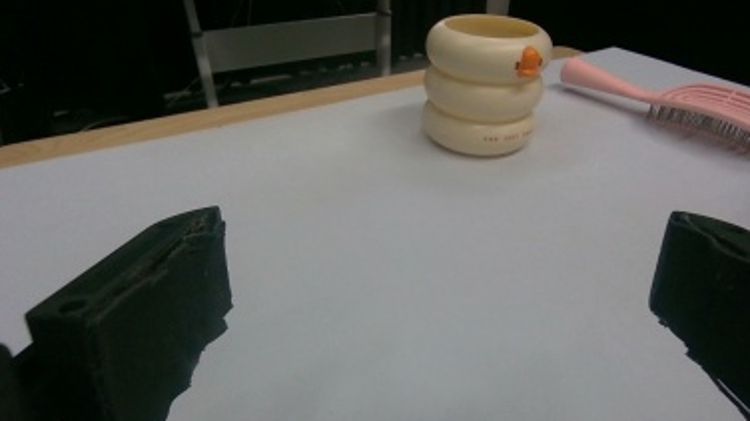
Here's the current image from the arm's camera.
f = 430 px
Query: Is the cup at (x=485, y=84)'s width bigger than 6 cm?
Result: yes
